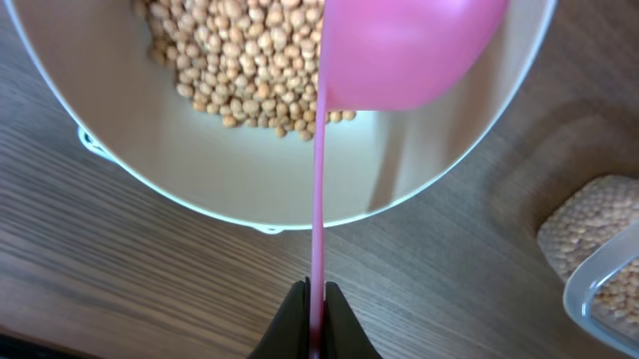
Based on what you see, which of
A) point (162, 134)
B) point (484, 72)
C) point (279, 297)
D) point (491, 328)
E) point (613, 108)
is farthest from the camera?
point (491, 328)

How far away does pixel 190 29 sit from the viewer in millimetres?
143

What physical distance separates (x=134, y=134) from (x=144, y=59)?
3.9 cm

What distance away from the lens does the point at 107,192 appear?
244 millimetres

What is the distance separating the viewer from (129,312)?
30.3 centimetres

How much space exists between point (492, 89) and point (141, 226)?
25.9 cm

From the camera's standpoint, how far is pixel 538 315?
319 millimetres

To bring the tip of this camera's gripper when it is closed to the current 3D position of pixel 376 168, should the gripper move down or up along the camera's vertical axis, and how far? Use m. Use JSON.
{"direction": "up", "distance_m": 0.040}

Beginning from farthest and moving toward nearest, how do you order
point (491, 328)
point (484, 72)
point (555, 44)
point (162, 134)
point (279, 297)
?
point (491, 328), point (279, 297), point (555, 44), point (162, 134), point (484, 72)

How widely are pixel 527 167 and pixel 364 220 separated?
0.423ft

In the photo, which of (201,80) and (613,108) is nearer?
(201,80)

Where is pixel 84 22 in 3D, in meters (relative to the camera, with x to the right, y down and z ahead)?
(-0.086, -0.058, 0.119)

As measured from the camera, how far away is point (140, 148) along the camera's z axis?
0.425ft

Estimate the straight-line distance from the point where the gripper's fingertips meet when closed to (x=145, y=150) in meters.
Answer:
0.091

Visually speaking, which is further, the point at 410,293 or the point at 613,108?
the point at 410,293

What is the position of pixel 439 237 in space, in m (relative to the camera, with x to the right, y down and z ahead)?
(0.104, 0.049, 0.271)

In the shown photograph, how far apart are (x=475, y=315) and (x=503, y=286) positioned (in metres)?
0.042

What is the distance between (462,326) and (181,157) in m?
0.317

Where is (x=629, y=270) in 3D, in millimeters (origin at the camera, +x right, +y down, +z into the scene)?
(251, 73, 257)

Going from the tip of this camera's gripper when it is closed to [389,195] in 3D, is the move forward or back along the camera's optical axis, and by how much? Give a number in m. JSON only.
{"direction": "forward", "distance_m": 0.039}

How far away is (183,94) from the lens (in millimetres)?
157

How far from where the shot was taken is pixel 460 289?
300mm

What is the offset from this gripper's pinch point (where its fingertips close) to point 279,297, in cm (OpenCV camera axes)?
(-3.4, 7.5, 20.3)

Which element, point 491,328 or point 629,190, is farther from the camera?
point 491,328

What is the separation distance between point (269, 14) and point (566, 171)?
0.245m

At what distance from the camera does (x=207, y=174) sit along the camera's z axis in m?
0.145

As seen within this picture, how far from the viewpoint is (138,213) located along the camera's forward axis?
25.4 centimetres
